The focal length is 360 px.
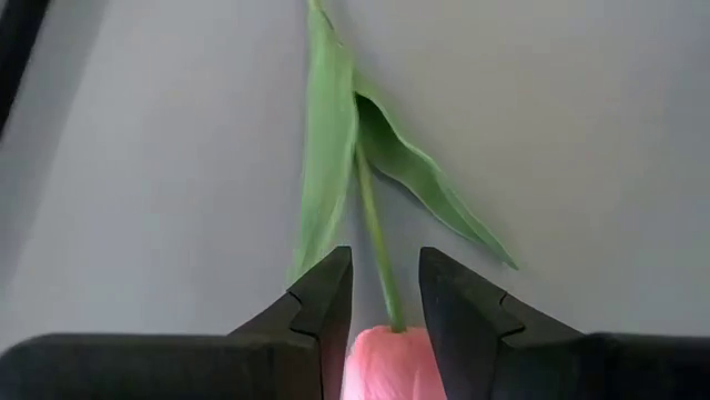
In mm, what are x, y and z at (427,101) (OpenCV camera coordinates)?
(26, -37, 131)

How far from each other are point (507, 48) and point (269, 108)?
91mm

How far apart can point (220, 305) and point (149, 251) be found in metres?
0.034

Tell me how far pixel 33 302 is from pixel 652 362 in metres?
0.182

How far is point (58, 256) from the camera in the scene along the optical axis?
0.135 meters

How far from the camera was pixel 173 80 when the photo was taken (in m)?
0.139

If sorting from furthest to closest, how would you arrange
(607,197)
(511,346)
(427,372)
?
(607,197), (427,372), (511,346)

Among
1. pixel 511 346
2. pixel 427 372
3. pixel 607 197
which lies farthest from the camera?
pixel 607 197

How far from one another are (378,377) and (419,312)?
0.091 ft

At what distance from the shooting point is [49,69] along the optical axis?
14.2 centimetres

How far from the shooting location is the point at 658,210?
122mm

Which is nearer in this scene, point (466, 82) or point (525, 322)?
point (525, 322)

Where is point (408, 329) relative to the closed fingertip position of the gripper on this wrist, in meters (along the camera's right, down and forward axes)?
(0.006, 0.021, 0.003)

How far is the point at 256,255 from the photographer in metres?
0.130

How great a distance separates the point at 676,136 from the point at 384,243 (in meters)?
0.109

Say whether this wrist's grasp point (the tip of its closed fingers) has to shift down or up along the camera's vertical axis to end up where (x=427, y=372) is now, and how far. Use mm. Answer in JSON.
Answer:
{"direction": "down", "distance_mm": 29}

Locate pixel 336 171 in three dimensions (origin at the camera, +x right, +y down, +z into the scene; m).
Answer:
(-0.007, -0.011, 0.125)

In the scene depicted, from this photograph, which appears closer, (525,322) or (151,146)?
(525,322)

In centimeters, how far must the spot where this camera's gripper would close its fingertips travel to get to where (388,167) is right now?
3.5

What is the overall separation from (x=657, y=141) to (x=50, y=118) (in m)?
0.227

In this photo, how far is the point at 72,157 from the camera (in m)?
0.138

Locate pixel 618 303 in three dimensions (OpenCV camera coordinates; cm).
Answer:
(8.8, 3.4, 12.0)

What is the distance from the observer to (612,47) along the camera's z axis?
0.129 meters

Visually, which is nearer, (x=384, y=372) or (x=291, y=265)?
(x=384, y=372)

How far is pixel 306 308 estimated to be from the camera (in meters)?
0.067

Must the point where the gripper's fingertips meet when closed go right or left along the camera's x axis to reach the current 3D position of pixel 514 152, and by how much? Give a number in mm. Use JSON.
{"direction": "right", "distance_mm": 46}

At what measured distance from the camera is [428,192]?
0.122 m
